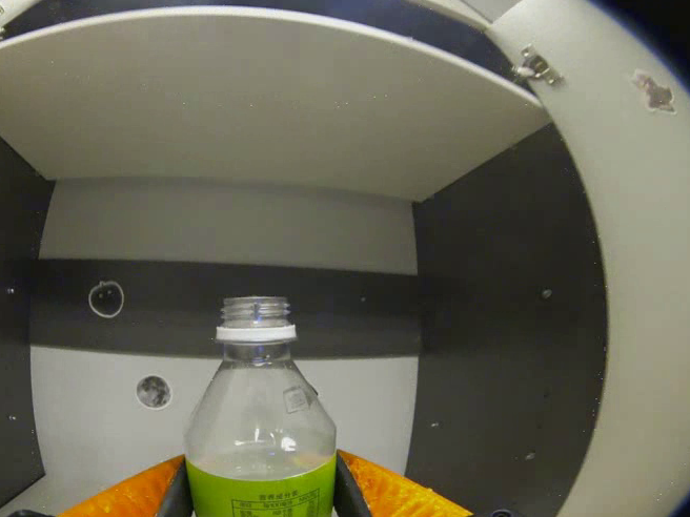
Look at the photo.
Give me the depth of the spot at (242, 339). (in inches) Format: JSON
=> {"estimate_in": 4.5}
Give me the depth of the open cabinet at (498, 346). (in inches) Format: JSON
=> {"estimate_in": 11.0}
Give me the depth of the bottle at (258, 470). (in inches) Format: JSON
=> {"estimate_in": 3.5}
